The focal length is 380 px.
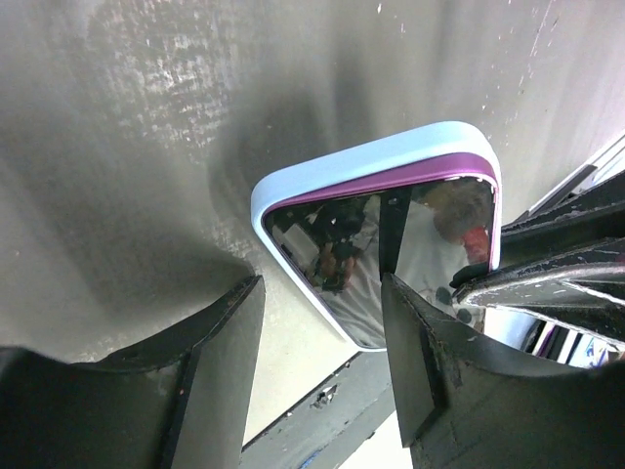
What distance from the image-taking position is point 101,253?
10.4cm

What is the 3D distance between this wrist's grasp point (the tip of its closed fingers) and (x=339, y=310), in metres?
0.027

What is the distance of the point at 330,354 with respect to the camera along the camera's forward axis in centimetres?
22.1

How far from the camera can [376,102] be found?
15.3 cm

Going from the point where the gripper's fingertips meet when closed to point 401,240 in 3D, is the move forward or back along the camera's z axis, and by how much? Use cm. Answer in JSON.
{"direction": "back", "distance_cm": 2.2}

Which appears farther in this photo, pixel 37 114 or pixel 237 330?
pixel 237 330

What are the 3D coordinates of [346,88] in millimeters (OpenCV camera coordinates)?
(10, -54, 139)

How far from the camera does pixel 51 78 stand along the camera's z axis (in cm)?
8.0

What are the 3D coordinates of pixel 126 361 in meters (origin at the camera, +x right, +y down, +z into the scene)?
(-0.035, 0.023, 0.068)

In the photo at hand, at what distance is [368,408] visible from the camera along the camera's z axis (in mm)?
286

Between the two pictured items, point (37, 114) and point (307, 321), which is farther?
point (307, 321)

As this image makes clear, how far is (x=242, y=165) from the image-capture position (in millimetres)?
123

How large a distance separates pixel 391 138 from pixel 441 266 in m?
0.057

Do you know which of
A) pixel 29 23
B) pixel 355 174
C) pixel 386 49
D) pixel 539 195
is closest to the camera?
pixel 29 23

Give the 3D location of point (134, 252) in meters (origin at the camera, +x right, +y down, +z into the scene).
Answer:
(-0.053, 0.005, 0.110)

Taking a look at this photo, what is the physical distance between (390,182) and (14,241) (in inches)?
3.71

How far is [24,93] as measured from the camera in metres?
0.078

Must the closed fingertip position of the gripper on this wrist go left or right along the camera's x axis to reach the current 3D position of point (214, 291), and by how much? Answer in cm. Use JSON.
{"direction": "left", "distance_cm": 3.8}

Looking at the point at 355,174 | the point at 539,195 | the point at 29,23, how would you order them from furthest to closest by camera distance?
1. the point at 539,195
2. the point at 355,174
3. the point at 29,23

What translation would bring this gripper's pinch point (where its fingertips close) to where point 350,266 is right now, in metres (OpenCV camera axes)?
(0.011, -0.008, -0.008)

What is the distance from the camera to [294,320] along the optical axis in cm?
18.1

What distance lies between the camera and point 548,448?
45 mm

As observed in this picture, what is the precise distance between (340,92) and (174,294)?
0.091 metres

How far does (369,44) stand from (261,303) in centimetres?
10.5

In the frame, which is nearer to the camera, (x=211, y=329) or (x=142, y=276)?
(x=211, y=329)

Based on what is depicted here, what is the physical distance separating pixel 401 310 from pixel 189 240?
0.227ft
